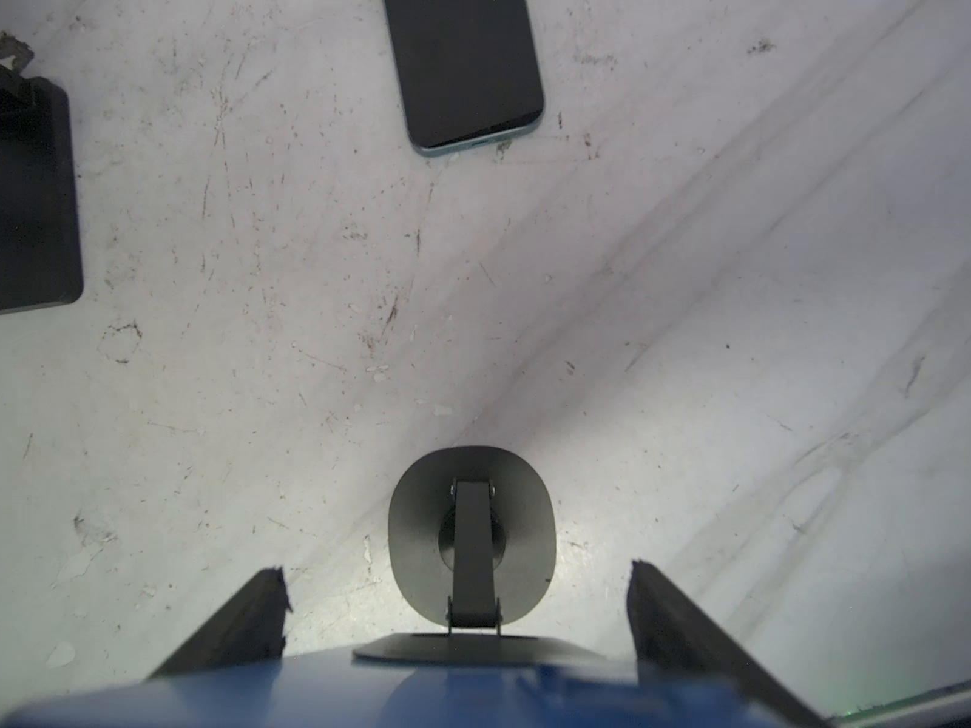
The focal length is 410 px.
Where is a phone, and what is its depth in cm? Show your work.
Location: (465, 47)
Opposite edges: (399, 80), (535, 54)
Apparent size = √((535 - 399)² + (80 - 54)²) = 138 px
True size ≈ 6.9 cm
Depth = focal length · true size / apparent size = 410 · 6.9 / 138 = 20.5 cm
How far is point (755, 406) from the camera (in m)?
0.20
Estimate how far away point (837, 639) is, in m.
0.19
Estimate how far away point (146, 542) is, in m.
0.21
